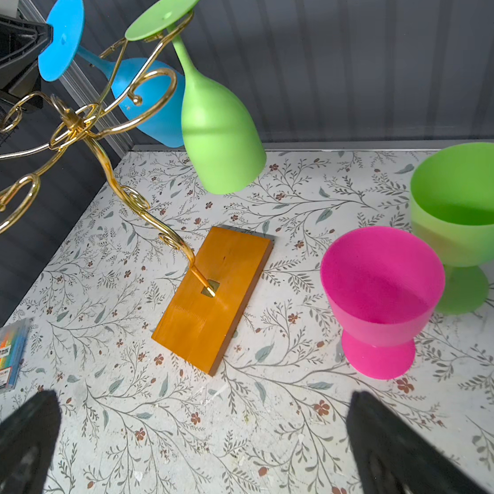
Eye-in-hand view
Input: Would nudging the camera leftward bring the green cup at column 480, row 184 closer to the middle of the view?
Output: no
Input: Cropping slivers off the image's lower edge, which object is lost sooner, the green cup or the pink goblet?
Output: the pink goblet
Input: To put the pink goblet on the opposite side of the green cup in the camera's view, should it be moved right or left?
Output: right
